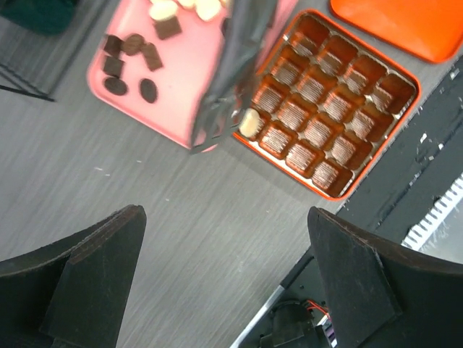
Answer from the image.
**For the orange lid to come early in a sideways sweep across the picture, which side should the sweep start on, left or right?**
Right.

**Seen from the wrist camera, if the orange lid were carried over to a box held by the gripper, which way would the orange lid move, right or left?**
Left.

